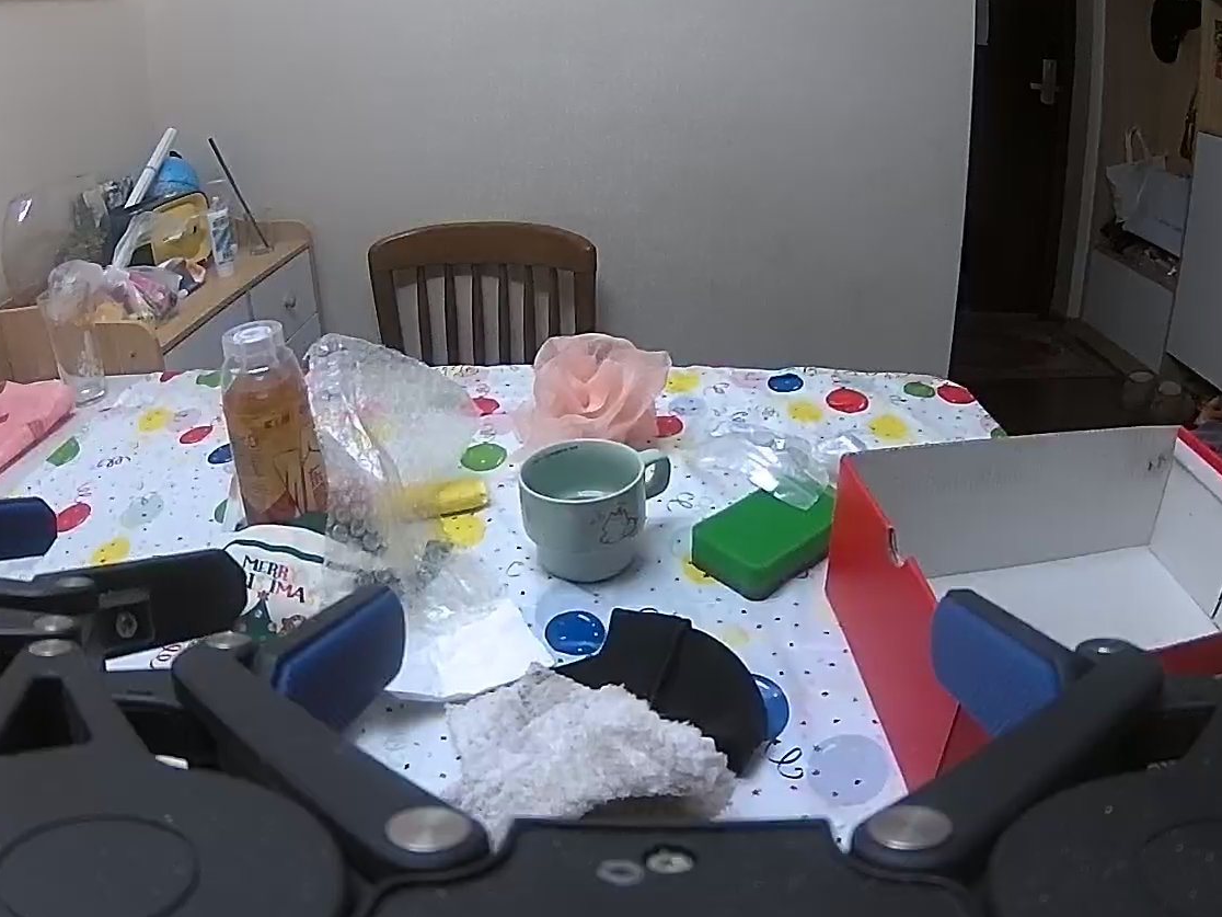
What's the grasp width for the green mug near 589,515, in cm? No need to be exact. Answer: 8
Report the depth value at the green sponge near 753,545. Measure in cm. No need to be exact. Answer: 55
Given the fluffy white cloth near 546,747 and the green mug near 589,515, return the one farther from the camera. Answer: green mug
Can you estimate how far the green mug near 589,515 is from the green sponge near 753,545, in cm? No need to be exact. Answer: 11
